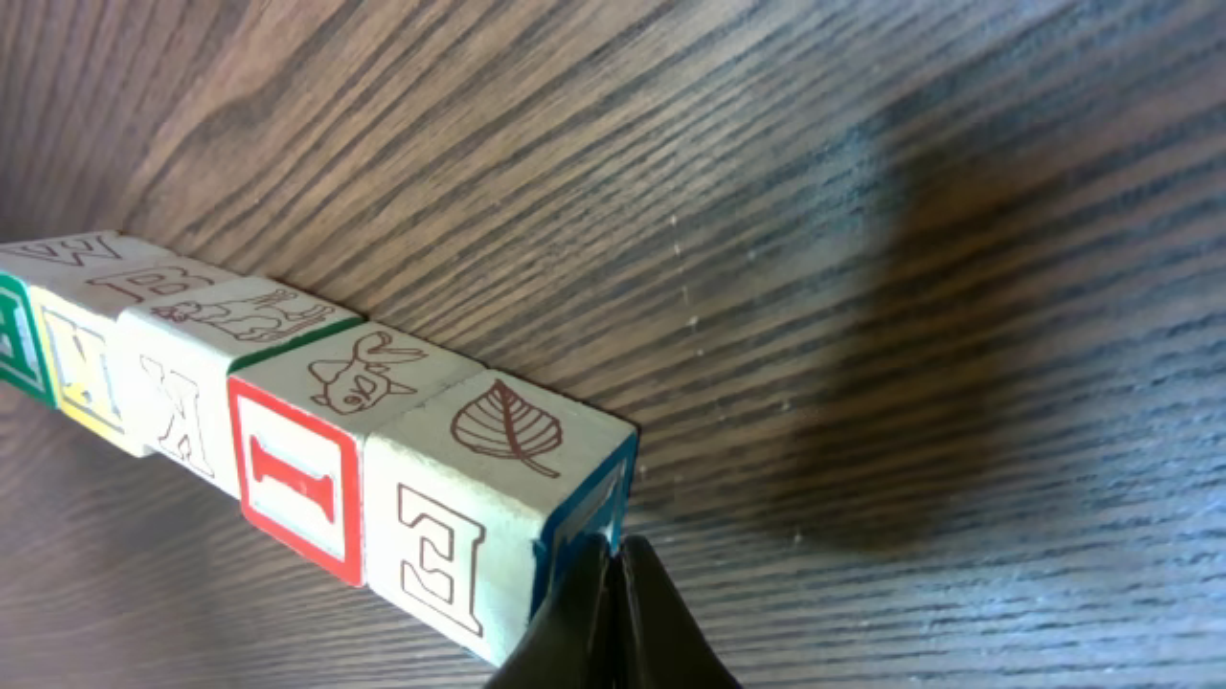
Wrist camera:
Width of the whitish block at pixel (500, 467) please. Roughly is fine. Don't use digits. three centimetres
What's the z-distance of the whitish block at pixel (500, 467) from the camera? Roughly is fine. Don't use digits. nine centimetres
